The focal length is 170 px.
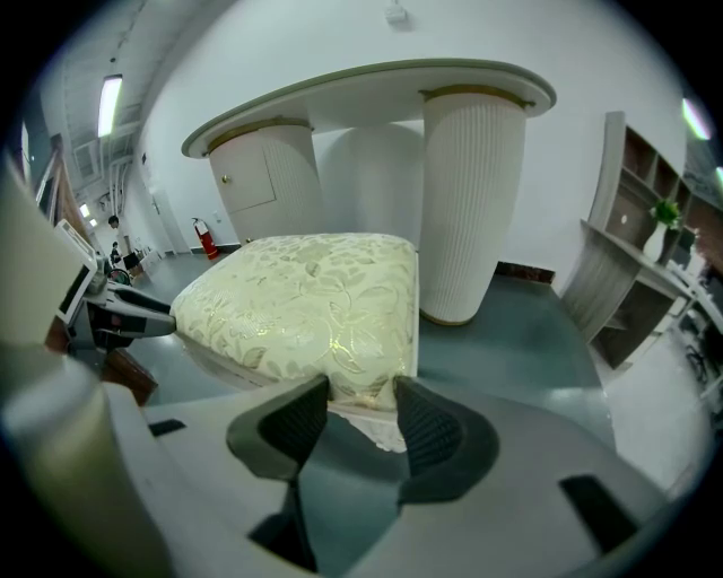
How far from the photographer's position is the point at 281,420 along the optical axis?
0.186 ft

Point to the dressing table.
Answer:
(372, 90)

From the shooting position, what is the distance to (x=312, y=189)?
0.551 metres

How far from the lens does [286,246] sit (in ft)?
0.670

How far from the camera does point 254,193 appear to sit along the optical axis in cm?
45.3

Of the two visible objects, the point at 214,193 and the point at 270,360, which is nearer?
the point at 270,360

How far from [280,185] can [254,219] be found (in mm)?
148

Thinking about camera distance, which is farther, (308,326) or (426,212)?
(426,212)

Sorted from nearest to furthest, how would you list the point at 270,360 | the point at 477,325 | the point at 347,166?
1. the point at 270,360
2. the point at 477,325
3. the point at 347,166

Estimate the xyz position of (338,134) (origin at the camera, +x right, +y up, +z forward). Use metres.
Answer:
(-0.115, 0.771, 0.666)

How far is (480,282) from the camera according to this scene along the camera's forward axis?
49.9 cm

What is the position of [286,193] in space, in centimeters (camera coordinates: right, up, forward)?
(-24.7, 31.9, 49.0)

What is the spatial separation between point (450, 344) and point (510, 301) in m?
0.427

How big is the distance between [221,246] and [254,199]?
1583 mm

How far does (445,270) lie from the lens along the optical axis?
50.9cm

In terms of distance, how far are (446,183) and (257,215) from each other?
0.588 meters

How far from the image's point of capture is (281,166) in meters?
0.437

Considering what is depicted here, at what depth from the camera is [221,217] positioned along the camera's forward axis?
1.269m
